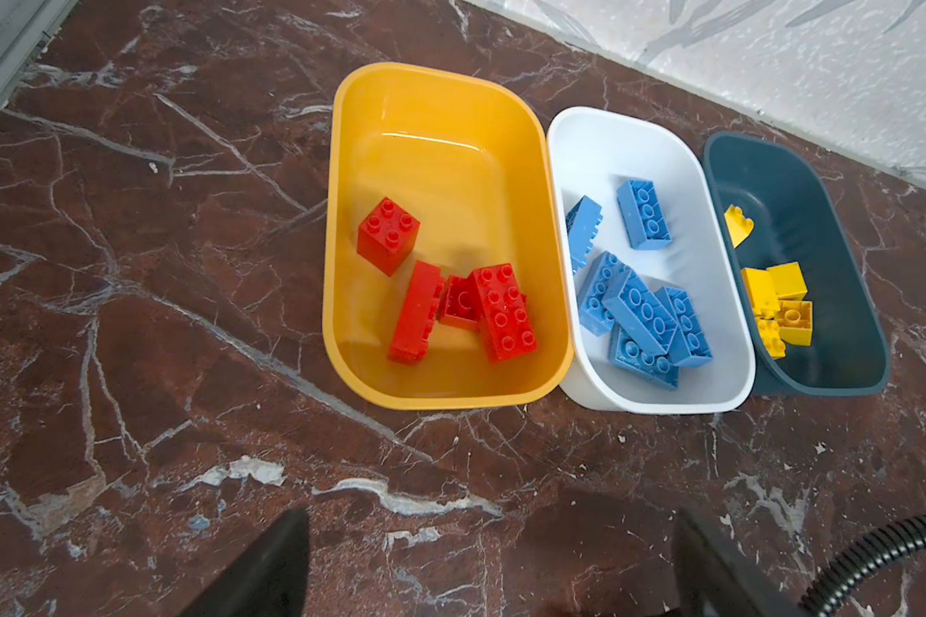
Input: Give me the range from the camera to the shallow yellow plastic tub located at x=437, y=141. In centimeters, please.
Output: roughly 40.3 centimeters
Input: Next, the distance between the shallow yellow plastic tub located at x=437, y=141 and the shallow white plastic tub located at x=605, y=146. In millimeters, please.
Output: roughly 160 millimeters
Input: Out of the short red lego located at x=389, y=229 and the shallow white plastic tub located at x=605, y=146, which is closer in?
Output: the short red lego
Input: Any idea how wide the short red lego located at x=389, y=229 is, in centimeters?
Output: roughly 3.8 centimeters
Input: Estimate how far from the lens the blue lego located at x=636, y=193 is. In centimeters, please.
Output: roughly 43.6 centimeters
